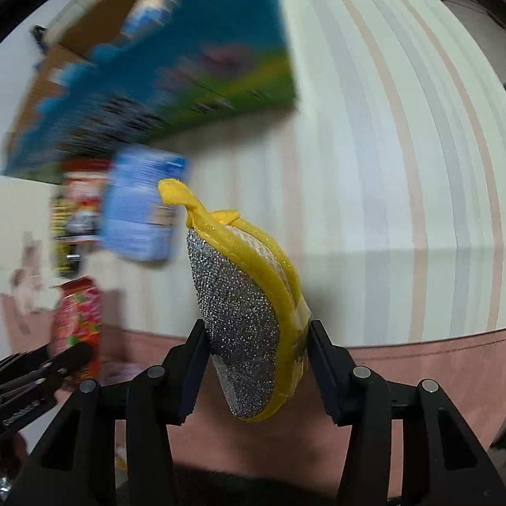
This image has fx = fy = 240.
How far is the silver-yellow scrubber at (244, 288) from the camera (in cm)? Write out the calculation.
True span ≈ 4.5 cm
Endpoints: (198, 303), (296, 272)
Span in the image = √((296 − 198)² + (303 − 272)²) = 103 px
Distance = focal length × true span ÷ span in the image = 240 × 4.5 ÷ 103 = 10.5 cm
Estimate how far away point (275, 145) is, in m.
0.176
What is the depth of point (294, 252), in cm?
17.9
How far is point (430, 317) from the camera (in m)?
0.152
